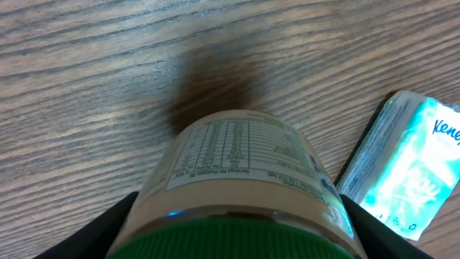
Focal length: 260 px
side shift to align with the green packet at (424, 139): 9.5 centimetres right.
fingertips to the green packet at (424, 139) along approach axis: 4.0 centimetres.
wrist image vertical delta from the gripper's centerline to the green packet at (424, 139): 0.5 centimetres up.
